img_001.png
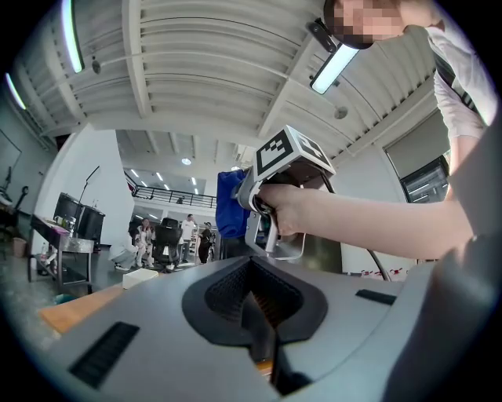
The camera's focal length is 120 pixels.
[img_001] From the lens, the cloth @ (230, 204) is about 0.24 meters away.
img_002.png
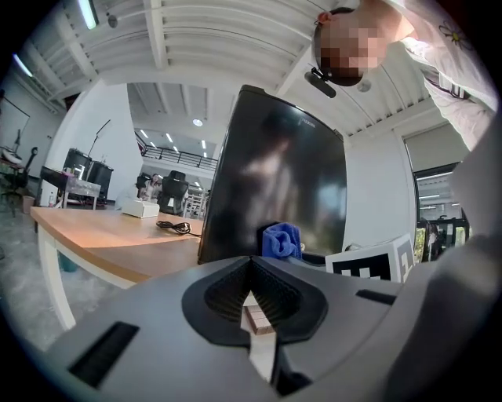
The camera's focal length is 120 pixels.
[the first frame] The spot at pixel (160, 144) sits 3.90 meters from the camera.
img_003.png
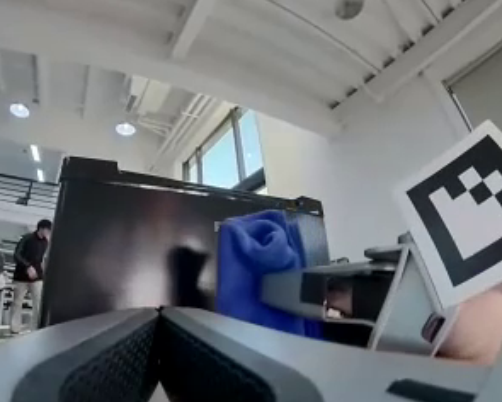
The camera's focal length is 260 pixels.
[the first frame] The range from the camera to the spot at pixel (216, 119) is 1.68 meters.
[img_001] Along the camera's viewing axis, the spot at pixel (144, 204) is 4.48 meters out.
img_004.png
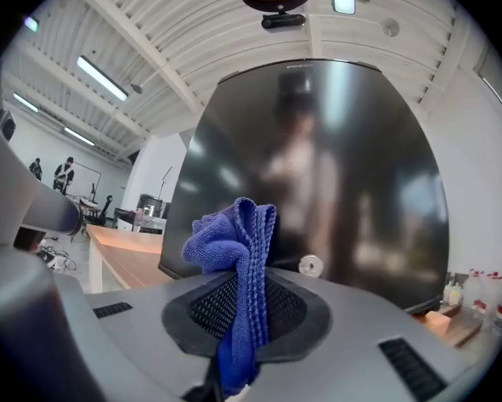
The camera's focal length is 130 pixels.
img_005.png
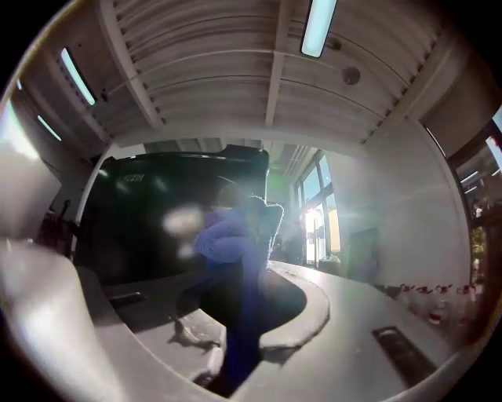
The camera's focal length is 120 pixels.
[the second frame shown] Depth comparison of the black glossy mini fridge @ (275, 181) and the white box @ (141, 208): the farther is the white box.
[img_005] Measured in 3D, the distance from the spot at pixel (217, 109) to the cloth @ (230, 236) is 2.14 meters.
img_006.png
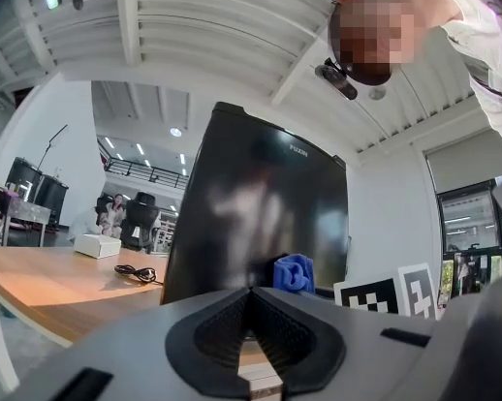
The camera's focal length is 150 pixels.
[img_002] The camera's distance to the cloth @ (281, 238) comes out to 0.21 meters.
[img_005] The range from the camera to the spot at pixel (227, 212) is 0.11 meters.
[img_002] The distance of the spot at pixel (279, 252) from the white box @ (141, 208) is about 0.73 meters.
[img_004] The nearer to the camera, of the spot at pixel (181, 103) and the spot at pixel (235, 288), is the spot at pixel (235, 288).
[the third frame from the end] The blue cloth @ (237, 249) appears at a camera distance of 0.10 meters.
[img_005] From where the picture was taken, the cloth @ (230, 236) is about 0.10 meters away.
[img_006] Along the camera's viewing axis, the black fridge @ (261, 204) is 0.27 meters out.
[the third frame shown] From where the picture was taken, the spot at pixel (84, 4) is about 1.25 meters away.
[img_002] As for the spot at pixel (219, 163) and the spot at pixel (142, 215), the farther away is the spot at pixel (142, 215).
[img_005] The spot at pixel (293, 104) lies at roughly 1.40 meters from the camera.
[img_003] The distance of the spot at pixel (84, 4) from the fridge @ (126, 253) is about 2.02 meters.
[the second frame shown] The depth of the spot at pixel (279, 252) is 0.20 meters.
